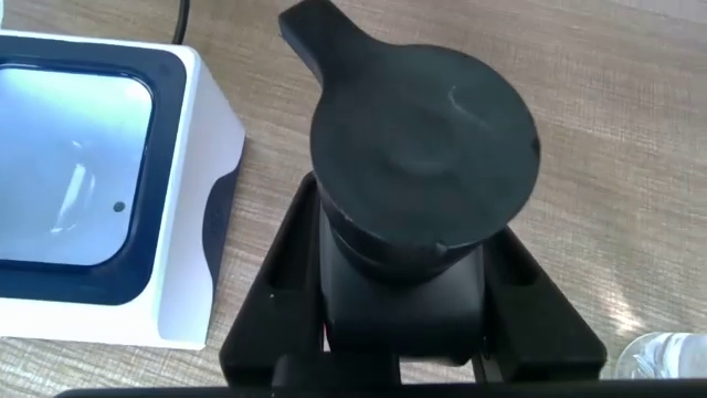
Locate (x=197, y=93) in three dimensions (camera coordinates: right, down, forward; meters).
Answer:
(-0.056, -0.038, 0.129)

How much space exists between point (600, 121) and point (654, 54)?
0.241 feet

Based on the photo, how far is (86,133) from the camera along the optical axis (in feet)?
0.402

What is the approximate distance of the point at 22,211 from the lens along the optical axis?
0.115 metres

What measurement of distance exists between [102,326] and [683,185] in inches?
11.23

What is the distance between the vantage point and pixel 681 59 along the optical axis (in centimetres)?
23.5

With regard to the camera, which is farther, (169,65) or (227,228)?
(227,228)

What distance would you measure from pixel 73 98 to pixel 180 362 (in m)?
0.115

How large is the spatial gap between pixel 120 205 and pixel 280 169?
0.281 feet

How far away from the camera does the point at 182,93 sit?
0.414 feet

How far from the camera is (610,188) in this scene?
20.0 cm

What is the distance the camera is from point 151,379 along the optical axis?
158 millimetres

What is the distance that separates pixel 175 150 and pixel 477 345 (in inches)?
4.30

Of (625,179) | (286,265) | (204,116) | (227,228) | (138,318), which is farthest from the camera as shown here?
(625,179)

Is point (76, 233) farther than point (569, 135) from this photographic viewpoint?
No

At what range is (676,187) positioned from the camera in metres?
0.202

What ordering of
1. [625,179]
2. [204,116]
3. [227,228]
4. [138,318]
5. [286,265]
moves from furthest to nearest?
[625,179], [227,228], [204,116], [138,318], [286,265]

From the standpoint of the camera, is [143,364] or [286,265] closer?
[286,265]

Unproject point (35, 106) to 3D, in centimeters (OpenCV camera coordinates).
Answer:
(-11.1, -3.2, 12.5)

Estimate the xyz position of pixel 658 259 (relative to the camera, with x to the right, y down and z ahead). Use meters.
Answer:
(0.161, 0.032, 0.187)

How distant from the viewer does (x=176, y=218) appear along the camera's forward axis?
0.120 meters

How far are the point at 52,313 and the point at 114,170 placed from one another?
0.047m

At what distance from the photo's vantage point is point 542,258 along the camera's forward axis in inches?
7.27
